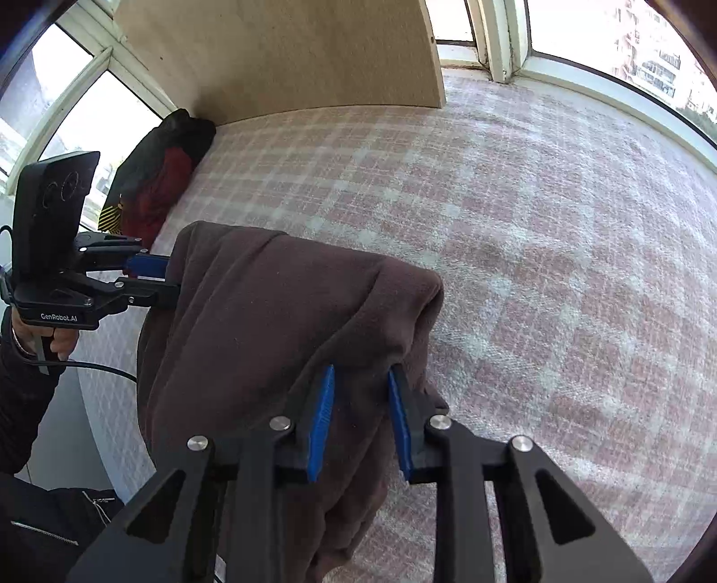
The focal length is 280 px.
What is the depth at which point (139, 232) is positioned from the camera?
1.121 ft

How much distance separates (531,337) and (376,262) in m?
0.100

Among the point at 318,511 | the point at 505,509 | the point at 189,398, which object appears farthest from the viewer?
the point at 189,398

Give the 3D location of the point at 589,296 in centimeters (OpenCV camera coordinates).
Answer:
(14.3, -0.2, 12.4)

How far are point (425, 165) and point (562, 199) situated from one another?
112 millimetres

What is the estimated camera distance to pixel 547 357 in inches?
4.98

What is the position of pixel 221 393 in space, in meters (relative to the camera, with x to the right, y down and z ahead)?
(-0.082, 0.056, 0.143)

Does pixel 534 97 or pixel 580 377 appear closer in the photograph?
pixel 580 377

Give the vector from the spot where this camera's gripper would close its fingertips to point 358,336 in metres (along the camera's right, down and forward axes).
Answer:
(-0.001, -0.019, -0.001)

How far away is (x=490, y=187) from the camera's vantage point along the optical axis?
17.3 cm

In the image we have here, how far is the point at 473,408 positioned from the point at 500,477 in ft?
0.237

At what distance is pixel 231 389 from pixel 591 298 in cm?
22.5

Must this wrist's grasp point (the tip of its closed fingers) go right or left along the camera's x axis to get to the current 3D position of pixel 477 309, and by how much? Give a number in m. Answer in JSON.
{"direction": "right", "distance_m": 0.071}

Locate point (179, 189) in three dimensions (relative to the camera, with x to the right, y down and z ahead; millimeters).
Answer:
(-289, -178, 350)

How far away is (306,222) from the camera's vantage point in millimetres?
230

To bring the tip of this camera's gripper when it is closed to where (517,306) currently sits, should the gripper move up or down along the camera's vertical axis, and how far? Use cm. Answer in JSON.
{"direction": "up", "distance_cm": 3.3}

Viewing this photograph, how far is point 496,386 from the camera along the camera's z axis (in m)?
0.135

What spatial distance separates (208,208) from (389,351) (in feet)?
1.021

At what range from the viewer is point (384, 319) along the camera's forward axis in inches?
4.99

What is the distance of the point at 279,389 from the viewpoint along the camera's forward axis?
0.138 m

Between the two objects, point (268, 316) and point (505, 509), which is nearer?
point (505, 509)

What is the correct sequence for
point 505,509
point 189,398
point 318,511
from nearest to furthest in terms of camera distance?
point 505,509, point 318,511, point 189,398

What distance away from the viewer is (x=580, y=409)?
10.8cm

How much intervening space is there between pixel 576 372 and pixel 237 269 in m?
0.219

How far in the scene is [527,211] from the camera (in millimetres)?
156

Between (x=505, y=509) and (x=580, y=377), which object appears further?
(x=580, y=377)

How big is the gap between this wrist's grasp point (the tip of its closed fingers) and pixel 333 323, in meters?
0.030
